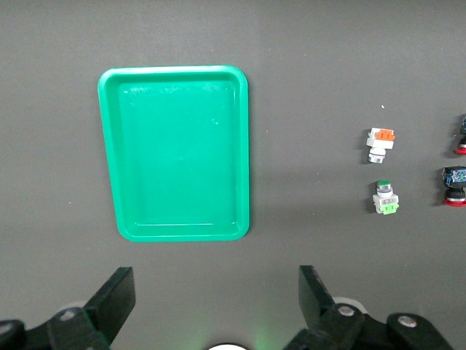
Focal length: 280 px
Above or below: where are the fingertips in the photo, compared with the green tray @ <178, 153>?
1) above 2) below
2) below
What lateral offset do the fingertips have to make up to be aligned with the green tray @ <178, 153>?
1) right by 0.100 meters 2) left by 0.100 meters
2) left by 0.100 meters
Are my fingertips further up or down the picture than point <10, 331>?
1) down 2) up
2) up
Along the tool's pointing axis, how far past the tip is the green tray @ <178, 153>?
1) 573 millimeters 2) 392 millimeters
2) 392 millimeters
